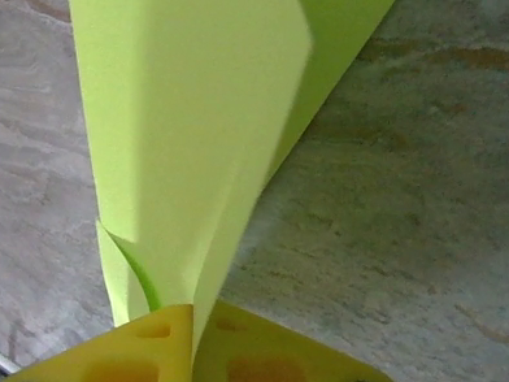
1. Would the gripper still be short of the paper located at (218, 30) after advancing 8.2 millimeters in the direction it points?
yes
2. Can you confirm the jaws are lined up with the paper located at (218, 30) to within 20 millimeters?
no
